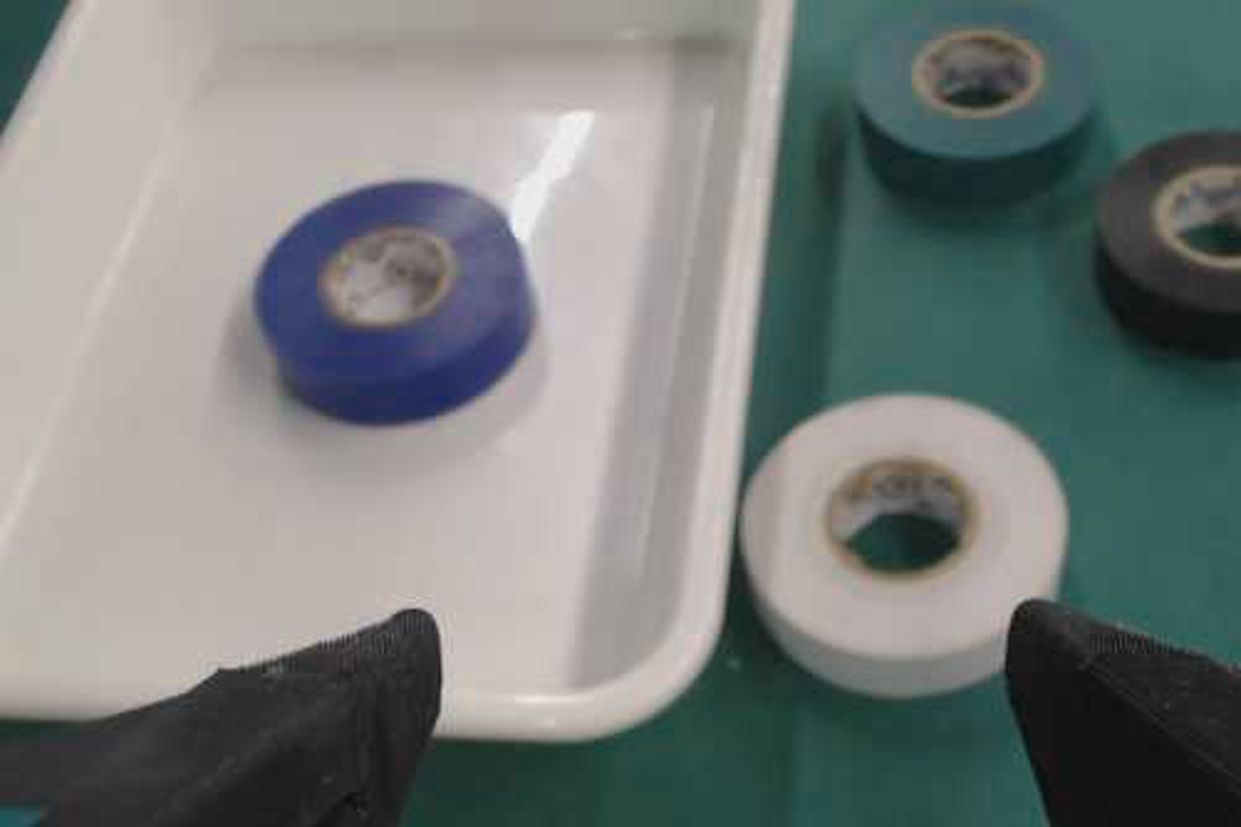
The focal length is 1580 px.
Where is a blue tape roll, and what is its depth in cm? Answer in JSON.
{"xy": [397, 310], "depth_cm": 43.6}
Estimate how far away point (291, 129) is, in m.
0.499
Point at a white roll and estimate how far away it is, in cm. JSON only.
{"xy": [907, 632], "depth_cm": 35.4}
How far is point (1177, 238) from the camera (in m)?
0.413
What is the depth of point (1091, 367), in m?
0.413
